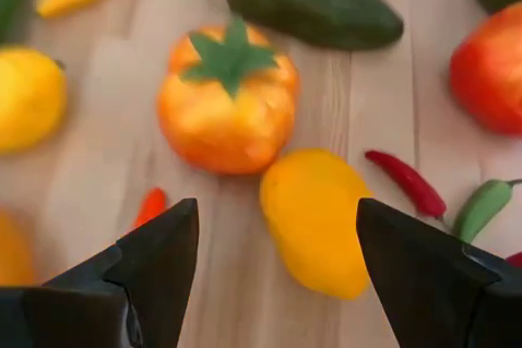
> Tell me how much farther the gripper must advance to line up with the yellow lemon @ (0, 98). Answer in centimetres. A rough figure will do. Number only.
8
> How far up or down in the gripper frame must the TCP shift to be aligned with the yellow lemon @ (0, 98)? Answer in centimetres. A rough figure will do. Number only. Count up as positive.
2
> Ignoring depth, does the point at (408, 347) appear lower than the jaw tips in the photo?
yes
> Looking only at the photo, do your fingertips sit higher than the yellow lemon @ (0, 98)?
no
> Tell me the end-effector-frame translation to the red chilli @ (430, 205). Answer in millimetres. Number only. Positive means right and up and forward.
(98, -43, 88)
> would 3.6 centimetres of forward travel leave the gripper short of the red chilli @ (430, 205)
yes
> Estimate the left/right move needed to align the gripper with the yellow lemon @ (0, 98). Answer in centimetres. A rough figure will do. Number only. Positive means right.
-13
